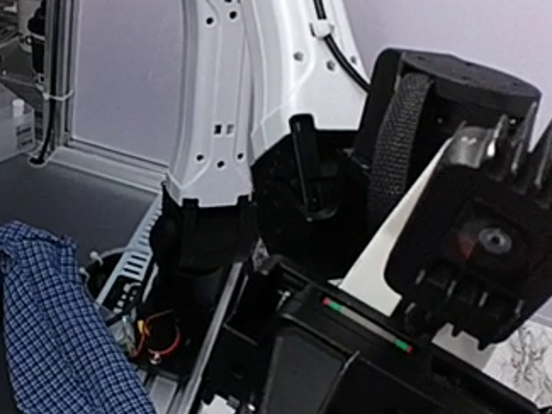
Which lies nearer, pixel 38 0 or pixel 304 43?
pixel 304 43

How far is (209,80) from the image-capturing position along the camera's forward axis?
1.435 feet

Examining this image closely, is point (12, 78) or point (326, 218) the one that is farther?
point (12, 78)

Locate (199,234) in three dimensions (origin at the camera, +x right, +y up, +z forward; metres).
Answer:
(-0.063, -0.023, 0.483)

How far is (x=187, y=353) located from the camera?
531 millimetres

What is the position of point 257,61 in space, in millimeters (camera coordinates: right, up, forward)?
(-10, 84, 333)

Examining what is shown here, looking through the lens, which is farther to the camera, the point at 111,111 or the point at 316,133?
the point at 111,111

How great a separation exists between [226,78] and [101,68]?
32.5 cm

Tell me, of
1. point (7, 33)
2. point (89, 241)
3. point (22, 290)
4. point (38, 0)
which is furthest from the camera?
point (7, 33)

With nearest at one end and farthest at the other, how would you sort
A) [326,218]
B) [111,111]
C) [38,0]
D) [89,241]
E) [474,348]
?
[474,348]
[326,218]
[89,241]
[111,111]
[38,0]

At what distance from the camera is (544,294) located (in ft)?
0.375

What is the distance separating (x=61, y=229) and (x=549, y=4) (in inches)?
23.52

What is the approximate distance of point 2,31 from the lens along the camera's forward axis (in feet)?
3.303

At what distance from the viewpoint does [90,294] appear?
0.575m

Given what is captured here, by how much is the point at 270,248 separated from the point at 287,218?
0.068 feet

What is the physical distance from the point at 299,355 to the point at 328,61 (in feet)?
0.686

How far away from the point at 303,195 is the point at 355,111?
0.067m

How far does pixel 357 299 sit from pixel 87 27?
0.612 metres

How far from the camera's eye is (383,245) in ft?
0.547

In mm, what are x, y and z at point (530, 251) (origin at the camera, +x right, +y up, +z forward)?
(51, -8, 109)

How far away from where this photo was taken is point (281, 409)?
0.446 ft

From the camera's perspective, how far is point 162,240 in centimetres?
50.0

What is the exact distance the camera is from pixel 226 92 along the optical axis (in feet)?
1.459
